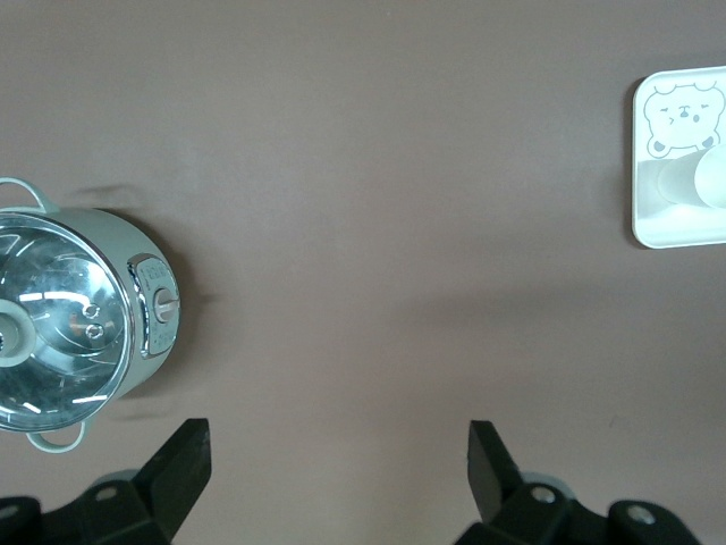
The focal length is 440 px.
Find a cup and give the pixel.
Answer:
[714, 181]

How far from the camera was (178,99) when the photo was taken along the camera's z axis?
55.9 centimetres

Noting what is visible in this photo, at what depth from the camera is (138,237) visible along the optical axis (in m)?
0.541

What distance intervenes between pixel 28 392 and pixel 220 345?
219mm

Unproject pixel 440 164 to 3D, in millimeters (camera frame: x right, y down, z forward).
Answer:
(96, -147, 570)

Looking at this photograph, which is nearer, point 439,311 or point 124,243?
point 124,243

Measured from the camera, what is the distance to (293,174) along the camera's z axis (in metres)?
0.572

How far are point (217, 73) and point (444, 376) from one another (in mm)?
498

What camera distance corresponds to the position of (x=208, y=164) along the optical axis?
57.0cm

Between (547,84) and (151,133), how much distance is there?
51.2cm

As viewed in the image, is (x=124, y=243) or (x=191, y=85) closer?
(x=124, y=243)

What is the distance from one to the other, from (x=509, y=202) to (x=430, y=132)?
0.455 ft

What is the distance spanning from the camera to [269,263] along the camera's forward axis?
0.588 metres

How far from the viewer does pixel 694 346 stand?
60.3 cm

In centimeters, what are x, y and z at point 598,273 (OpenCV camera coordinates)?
(31.2, -0.6, 58.9)

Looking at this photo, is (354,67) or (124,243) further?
(354,67)

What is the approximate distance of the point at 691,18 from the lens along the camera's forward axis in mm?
545

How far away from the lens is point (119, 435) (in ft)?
2.047
